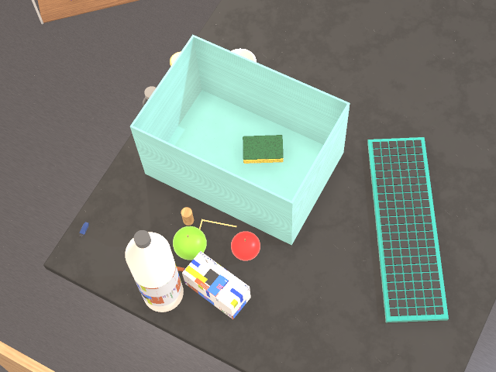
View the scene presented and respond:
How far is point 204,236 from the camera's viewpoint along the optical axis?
1884 millimetres

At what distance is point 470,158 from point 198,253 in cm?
66.3

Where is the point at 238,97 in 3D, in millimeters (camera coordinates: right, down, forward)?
(-23, -207, 2031)

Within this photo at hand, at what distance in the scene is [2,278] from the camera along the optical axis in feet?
9.444

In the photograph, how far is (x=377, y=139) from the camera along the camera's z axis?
6.572 feet

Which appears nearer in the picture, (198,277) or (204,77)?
(198,277)

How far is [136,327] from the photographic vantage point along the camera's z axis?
2.788m

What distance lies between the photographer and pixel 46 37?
129.85 inches

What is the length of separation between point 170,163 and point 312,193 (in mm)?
312

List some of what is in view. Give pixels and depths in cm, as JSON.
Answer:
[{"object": "keyboard", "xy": [406, 231], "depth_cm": 189.9}, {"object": "box", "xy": [216, 284], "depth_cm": 180.3}]

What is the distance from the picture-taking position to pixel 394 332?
5.967 feet

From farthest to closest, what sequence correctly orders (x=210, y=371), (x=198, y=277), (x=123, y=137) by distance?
(x=123, y=137)
(x=210, y=371)
(x=198, y=277)

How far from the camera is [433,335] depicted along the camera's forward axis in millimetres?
1812

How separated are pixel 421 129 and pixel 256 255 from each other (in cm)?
49.9

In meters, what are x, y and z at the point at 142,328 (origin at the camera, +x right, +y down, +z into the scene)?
(-0.339, 0.458, 2.785)

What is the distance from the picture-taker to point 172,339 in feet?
9.073

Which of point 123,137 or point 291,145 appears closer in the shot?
point 291,145

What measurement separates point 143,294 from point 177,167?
0.282 m
